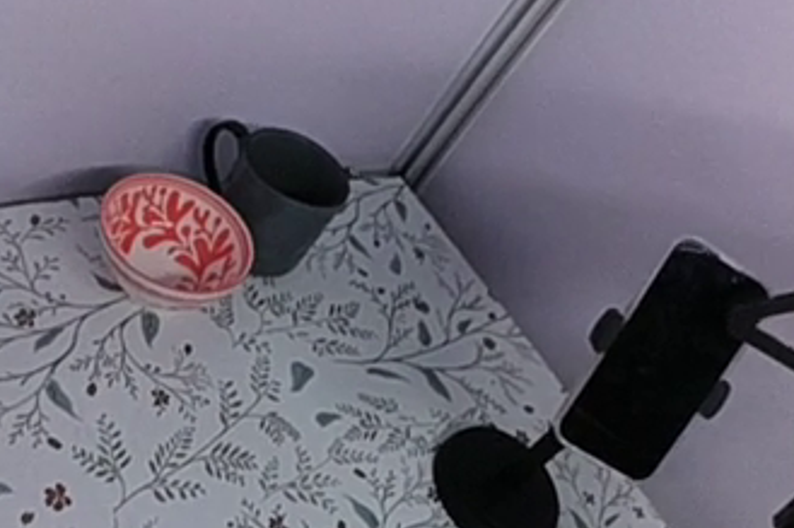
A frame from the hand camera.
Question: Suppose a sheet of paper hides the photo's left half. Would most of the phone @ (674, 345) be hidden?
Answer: No.

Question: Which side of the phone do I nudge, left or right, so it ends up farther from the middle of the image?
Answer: Left.

